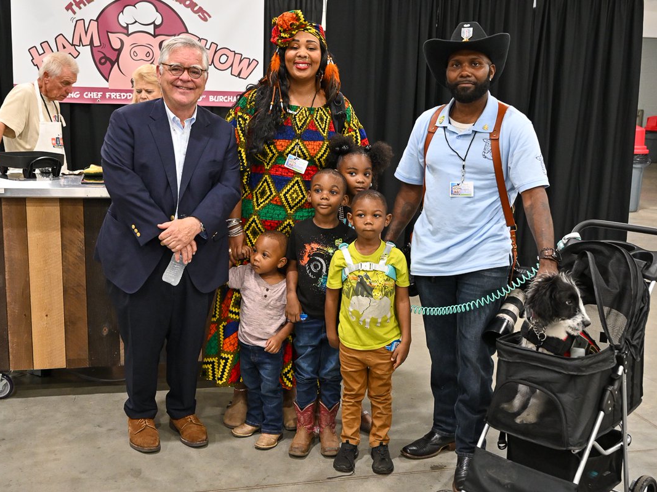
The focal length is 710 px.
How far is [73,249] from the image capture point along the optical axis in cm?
361

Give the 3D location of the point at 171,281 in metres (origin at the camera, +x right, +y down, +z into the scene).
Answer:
(-0.67, 0.15, 3.01)

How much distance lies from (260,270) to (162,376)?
1434 mm

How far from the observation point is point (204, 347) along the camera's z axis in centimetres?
359

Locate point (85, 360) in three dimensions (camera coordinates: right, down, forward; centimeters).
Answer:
(-127, 60, 373)

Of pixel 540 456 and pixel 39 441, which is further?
pixel 39 441

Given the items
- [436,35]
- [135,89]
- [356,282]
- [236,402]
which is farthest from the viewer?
[436,35]

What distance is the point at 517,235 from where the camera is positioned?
6.62 metres

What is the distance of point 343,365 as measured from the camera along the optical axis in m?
2.96

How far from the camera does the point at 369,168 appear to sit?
3161mm

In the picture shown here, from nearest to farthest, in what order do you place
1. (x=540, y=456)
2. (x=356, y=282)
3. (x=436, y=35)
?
(x=540, y=456), (x=356, y=282), (x=436, y=35)

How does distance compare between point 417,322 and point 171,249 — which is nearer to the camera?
point 171,249

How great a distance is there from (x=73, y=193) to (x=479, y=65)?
6.72 ft

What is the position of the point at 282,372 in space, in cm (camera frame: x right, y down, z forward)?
(-22, 60, 336)

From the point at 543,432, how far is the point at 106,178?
1923mm

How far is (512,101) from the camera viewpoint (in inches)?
252

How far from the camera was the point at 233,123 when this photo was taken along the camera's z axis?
3.24 metres

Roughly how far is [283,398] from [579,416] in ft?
5.39

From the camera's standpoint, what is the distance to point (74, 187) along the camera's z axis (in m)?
3.53

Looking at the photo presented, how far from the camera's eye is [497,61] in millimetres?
2737

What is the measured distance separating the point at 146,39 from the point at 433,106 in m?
2.54

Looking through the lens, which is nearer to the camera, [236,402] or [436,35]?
[236,402]

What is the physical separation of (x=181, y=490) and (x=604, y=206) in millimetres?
5268
